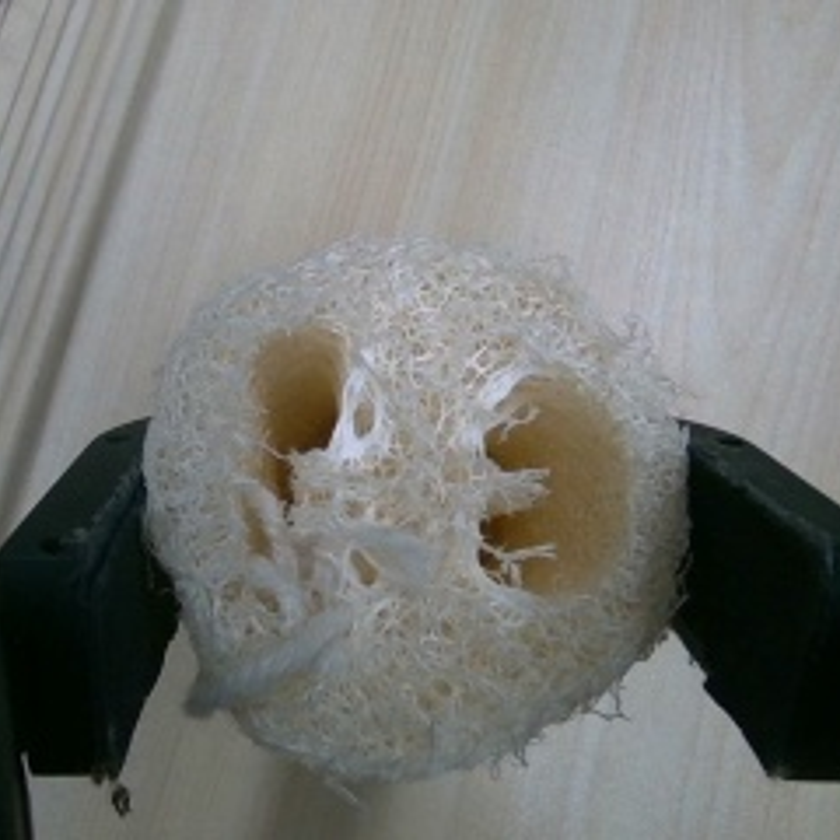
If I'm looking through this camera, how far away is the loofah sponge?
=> 80 mm
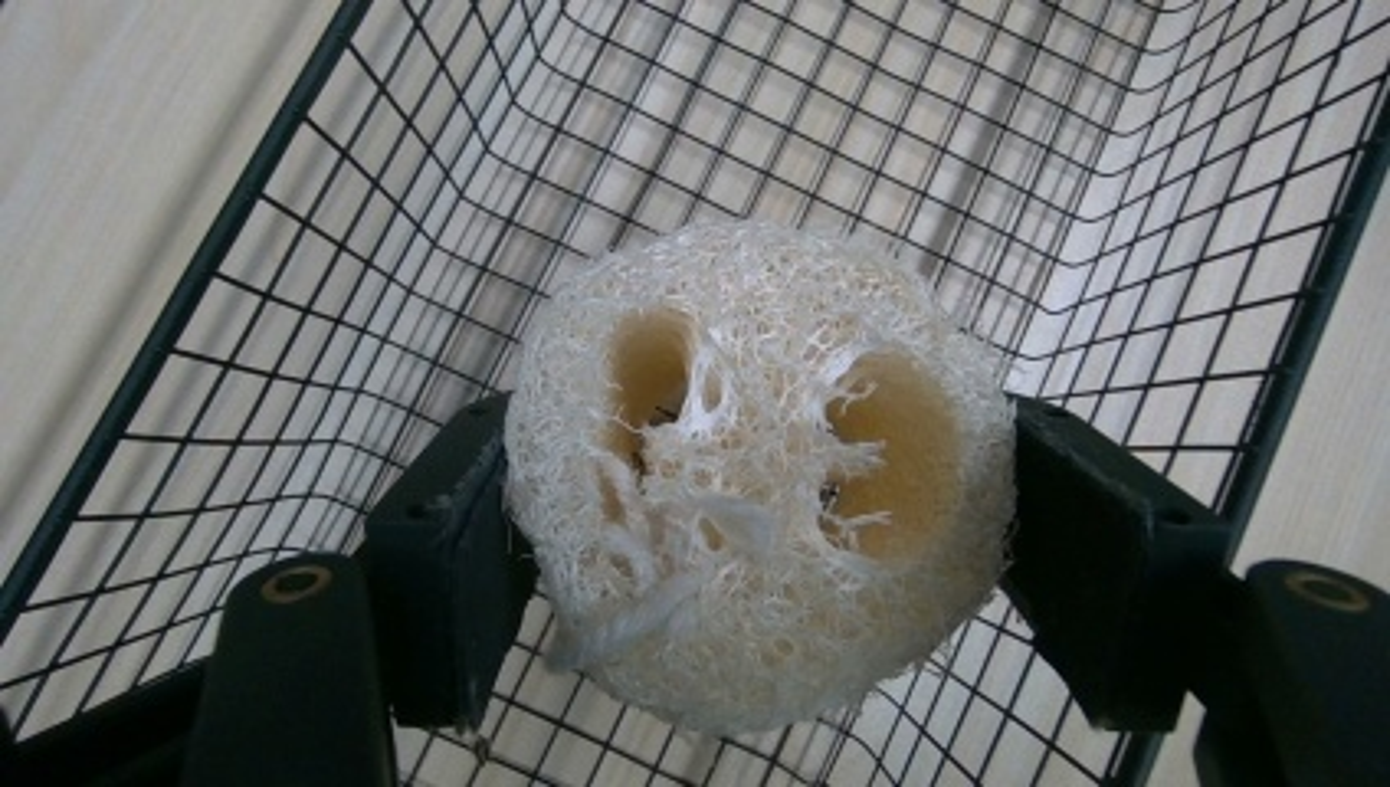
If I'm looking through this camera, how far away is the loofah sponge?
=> 79 mm
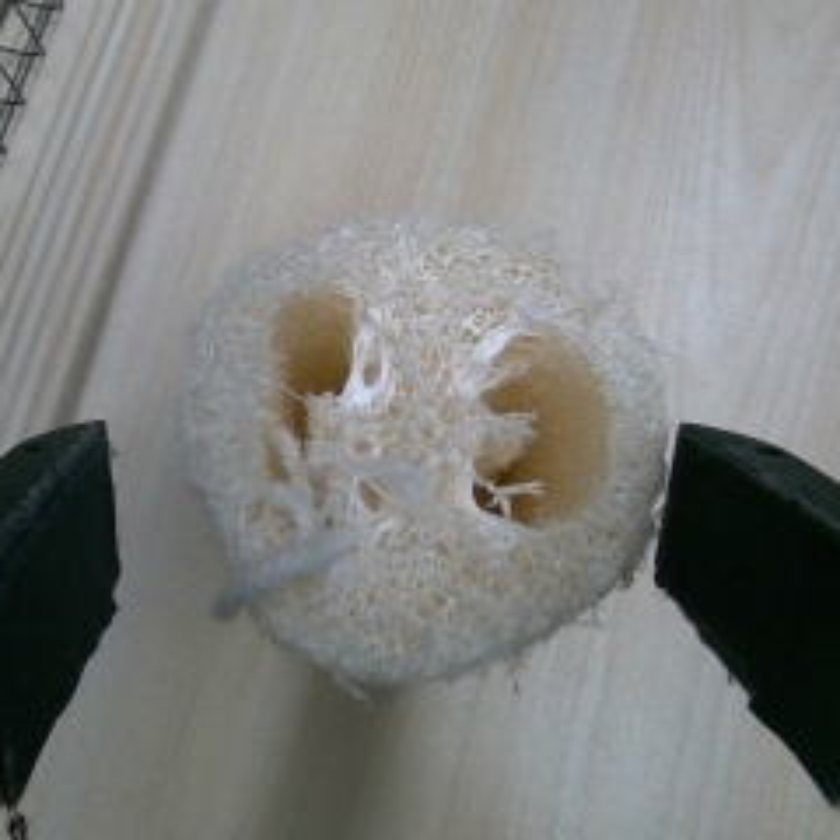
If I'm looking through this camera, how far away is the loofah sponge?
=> 94 mm
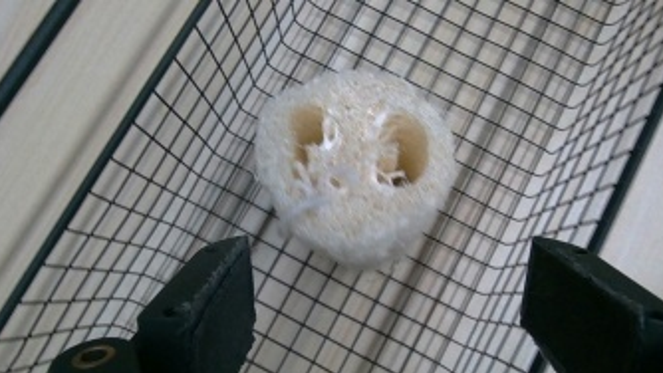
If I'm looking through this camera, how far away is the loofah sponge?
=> 129 mm
